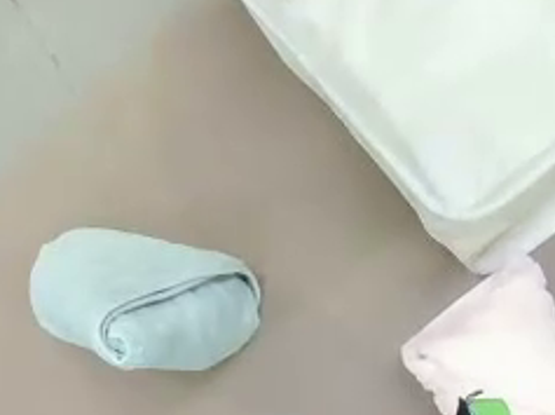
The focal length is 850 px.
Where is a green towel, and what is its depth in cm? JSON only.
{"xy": [148, 301], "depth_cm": 52.9}
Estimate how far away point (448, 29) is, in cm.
59.5
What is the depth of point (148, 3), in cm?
178.3
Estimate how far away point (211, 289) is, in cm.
55.5
